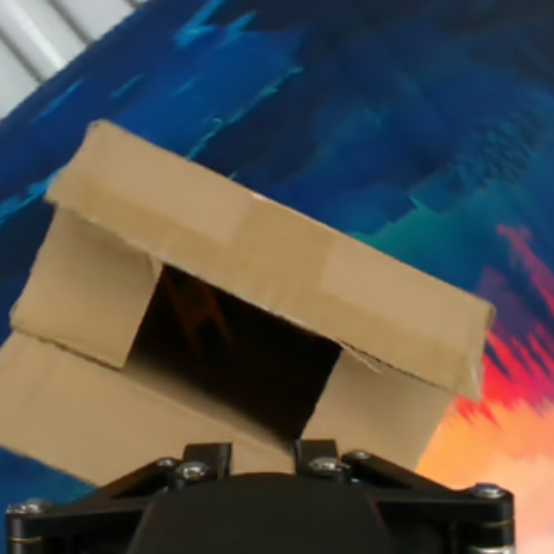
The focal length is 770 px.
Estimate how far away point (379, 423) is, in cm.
36.9
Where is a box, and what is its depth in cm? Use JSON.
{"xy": [184, 238], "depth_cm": 33.4}
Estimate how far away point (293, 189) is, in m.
0.502
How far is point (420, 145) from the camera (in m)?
0.502
